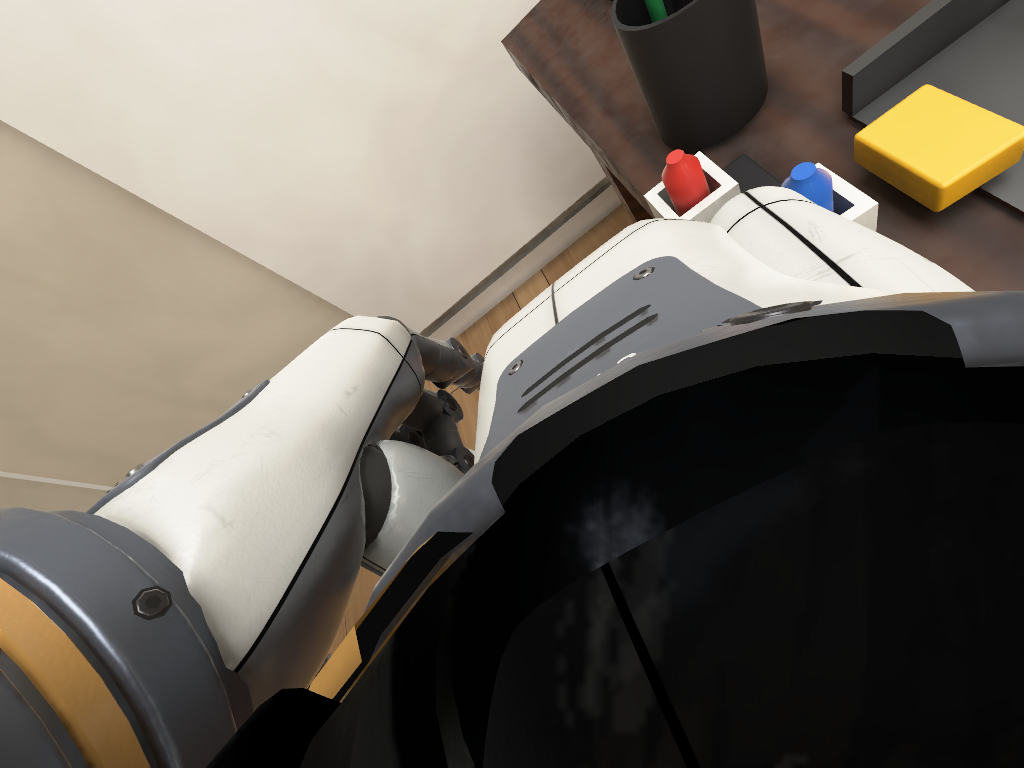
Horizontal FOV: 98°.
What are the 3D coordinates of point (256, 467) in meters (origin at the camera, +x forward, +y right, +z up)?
(0.074, -0.042, -0.014)

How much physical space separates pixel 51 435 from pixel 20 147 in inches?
40.22

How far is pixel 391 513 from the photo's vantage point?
0.306 ft

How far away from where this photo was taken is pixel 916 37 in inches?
12.43

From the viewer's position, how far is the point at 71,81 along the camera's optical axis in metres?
0.81

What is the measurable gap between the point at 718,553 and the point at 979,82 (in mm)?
472

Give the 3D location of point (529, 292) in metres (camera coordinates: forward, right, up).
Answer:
(1.575, 0.061, 0.321)

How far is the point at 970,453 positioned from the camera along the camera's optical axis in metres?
0.02

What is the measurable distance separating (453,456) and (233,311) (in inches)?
57.72

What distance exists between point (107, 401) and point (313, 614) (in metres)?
1.89

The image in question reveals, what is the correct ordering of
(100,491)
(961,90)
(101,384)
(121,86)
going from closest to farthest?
(961,90)
(121,86)
(101,384)
(100,491)

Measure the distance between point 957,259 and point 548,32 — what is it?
620 mm

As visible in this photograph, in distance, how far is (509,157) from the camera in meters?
1.18

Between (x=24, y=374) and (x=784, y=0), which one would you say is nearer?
(x=784, y=0)

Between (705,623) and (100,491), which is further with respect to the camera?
(100,491)

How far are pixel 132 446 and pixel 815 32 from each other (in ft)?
7.06

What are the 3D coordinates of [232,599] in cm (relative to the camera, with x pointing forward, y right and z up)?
(6.3, -3.9, -3.0)

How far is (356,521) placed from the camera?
0.274 ft

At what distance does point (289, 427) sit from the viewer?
3.33 inches

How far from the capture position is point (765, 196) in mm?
80

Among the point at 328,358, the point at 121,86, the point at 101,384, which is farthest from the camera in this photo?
the point at 101,384

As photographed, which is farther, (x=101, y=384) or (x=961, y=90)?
(x=101, y=384)

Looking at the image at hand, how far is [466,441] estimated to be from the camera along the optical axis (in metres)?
1.50
